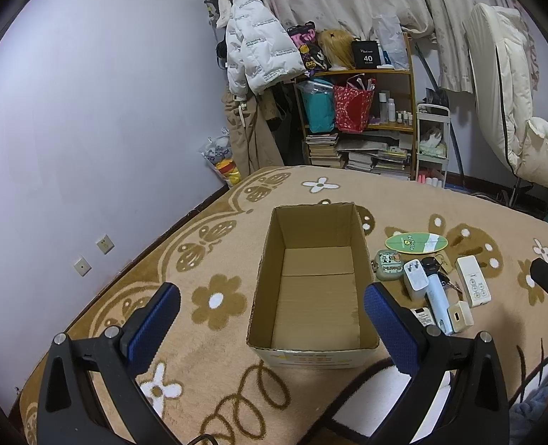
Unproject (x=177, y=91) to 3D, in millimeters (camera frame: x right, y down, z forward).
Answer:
(-596, -808, 1075)

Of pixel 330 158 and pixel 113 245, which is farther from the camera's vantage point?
pixel 330 158

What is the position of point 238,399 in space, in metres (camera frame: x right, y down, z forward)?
(-0.050, 0.251, 0.233)

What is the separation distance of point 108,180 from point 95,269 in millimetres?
514

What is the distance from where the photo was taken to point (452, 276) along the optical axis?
11.78 inches

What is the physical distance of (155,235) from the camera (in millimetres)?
1218

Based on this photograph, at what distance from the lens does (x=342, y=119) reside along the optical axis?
3.350ft

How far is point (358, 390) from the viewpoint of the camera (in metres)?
0.215

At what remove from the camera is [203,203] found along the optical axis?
4.749 feet

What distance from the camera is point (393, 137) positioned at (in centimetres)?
105.5

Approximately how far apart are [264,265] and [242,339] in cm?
13.3

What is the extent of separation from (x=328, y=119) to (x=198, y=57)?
96.6cm

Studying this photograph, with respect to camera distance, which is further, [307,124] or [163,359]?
[307,124]

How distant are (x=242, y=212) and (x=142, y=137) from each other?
0.891 metres

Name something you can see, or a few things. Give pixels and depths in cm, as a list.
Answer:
- empty open cardboard box (313,284): 36.8 cm
- wooden shelf (391,127): 98.6 cm
- white jacket (258,50): 76.7 cm
- purple wall (98,131): 79.2 cm

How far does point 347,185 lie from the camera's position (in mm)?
593

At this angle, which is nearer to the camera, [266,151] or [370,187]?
[370,187]

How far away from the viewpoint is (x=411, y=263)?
0.293 meters
